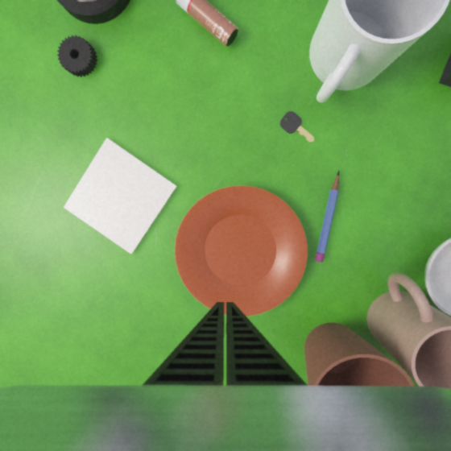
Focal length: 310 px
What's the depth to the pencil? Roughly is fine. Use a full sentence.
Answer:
The range from the camera to the pencil is 13 inches.
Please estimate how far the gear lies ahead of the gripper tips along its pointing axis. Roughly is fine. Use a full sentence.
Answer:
Along the gripper's pointing direction, the gear lies ahead of the fingertips by 8 inches.
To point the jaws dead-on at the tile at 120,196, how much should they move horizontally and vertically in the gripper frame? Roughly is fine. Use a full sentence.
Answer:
You point straight at the tile at 120,196 after moving 5 inches to the left and 2 inches up.
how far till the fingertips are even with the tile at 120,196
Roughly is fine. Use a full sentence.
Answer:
The remaining forward travel before the fingers are even with the tile at 120,196 is 8 inches.
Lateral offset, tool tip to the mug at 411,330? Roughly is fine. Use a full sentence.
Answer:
For the fingers to line up with the mug at 411,330, the hand should shift 7 inches to the right.
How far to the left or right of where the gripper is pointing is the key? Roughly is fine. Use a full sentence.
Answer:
The side offset from the fingertips to the key works out to 3 inches to the right.
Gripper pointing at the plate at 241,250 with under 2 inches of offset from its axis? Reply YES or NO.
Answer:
YES
